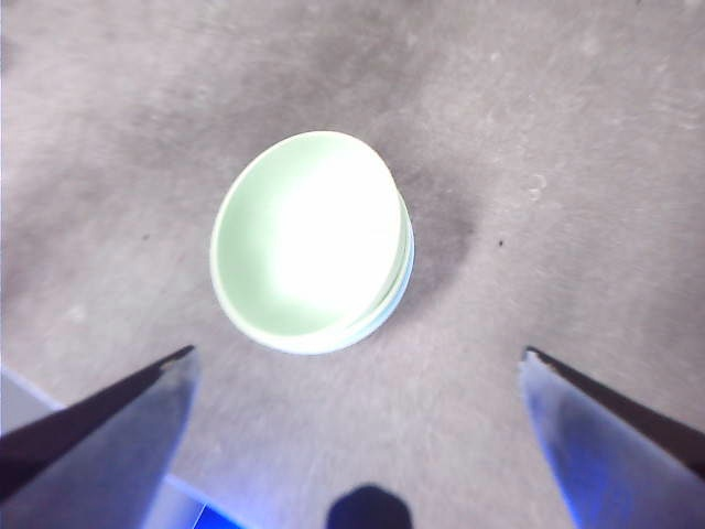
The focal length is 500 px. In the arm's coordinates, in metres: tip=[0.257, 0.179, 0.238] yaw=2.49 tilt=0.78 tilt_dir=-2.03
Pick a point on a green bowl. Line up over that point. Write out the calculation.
Green bowl: pixel (312, 243)
Going straight down, the gripper lands at: (420, 426)
Offset right in the picture ≈ -0.072 m
Offset up in the picture ≈ 0.126 m
Picture right, in the arm's axes = (cos(yaw), sin(yaw)) = (cos(2.49), sin(2.49)) = (-0.795, 0.606)
Picture up, in the arm's axes = (-sin(yaw), cos(yaw)) = (-0.606, -0.795)
Move = offset right × picture right + offset up × picture up = -0.072 × (-0.795, 0.606) + 0.126 × (-0.606, -0.795) = (-0.019, -0.144) m
Target = tip + move = (0.257, 0.179) + (-0.019, -0.144) = (0.238, 0.035) m
Length of the move = √((-0.019)² + (-0.144)²) = 0.145 m
Lined up already (within 0.02 m)? 0.145 ≥ 0.02, so no
